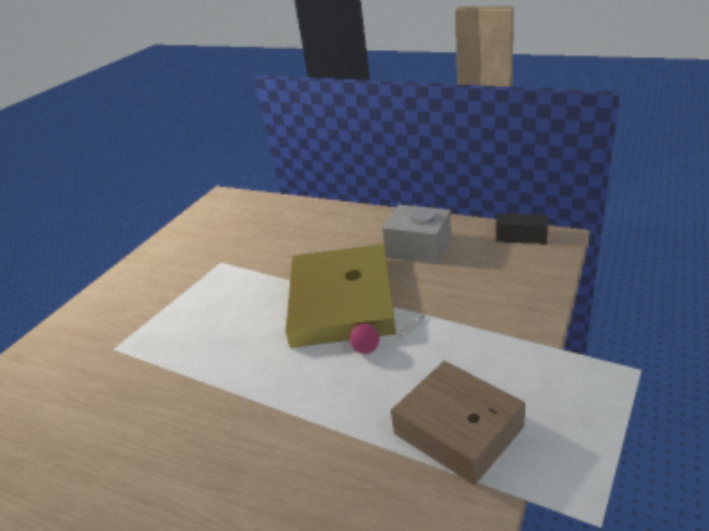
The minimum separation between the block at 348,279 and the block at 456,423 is 11.7 centimetres.
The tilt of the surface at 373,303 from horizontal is 0°.
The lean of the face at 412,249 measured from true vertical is 0°.
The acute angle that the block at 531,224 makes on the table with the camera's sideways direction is 16°.
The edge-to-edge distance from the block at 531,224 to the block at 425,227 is 7.4 centimetres.
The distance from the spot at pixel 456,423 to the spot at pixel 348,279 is 34.3 centimetres.
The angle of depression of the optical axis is 34°.
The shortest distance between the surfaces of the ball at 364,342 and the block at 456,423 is 10.4 centimetres.
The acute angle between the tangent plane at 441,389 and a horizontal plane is 0°.
